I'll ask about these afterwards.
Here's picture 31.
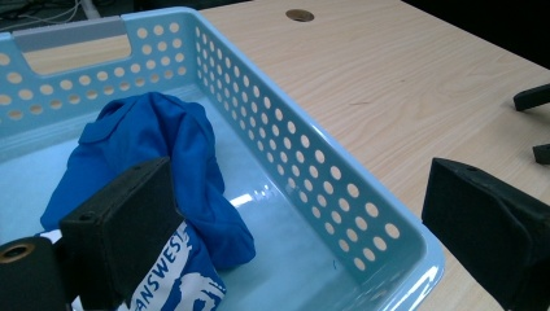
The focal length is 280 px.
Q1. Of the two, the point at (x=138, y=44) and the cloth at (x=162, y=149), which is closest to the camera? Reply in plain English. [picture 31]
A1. The nearer one is the cloth at (x=162, y=149).

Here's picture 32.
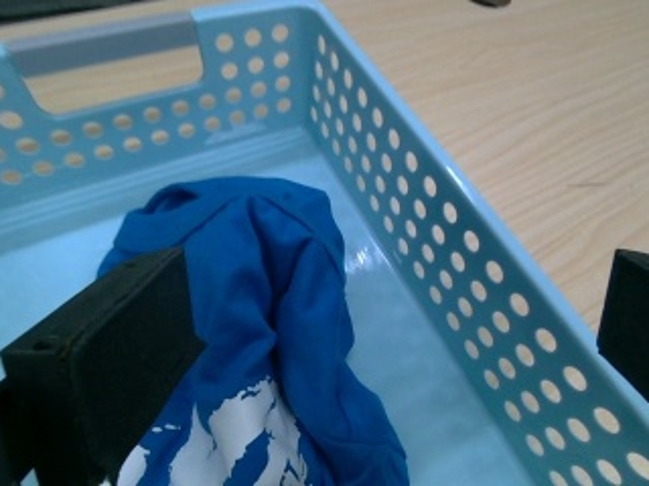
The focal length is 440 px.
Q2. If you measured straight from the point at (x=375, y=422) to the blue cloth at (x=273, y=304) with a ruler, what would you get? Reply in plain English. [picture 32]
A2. 2.2 inches or so.

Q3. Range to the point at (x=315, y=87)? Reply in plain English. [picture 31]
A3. 13.8 inches.

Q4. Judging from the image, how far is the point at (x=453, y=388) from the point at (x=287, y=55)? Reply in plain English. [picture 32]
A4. Somewhere around 7.8 inches.

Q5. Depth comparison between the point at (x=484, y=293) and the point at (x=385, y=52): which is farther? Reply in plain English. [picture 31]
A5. I'd go with the point at (x=385, y=52).

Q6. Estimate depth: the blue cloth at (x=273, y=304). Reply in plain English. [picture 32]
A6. I'd estimate 6.4 inches.

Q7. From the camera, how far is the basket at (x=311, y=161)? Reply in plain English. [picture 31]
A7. Depth: 7.5 inches.

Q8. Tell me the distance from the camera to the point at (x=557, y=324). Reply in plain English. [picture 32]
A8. 5.6 inches or so.

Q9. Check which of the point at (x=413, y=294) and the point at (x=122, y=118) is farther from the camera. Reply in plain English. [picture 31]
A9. That would be the point at (x=122, y=118).

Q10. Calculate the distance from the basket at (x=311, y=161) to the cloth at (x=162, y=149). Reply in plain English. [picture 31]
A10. My estimate is 3.8 inches.

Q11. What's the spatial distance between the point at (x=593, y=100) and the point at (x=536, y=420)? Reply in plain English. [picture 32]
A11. Approximately 11.1 inches.

